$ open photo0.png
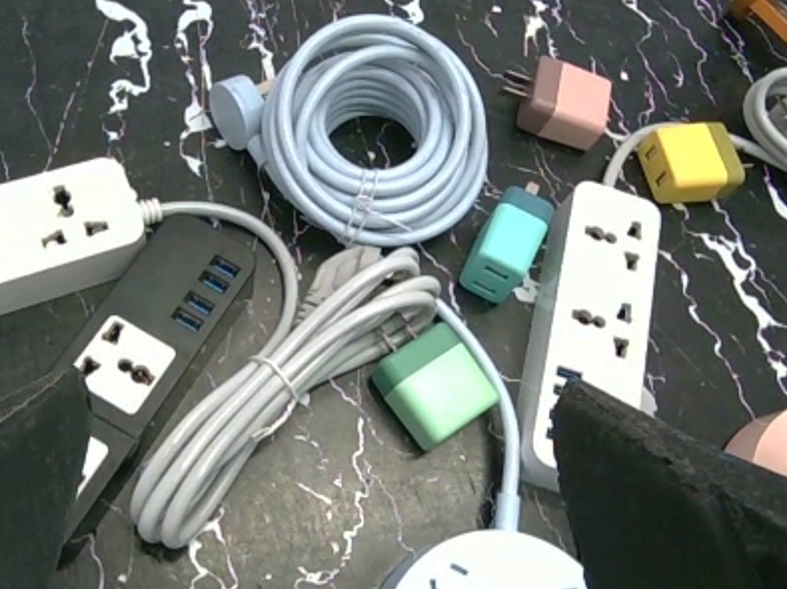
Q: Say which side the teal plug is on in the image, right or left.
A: right
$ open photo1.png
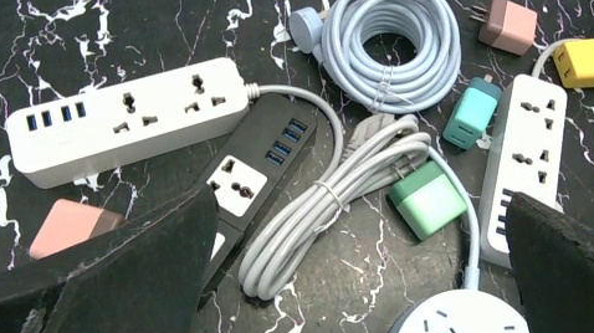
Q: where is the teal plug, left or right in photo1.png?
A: right
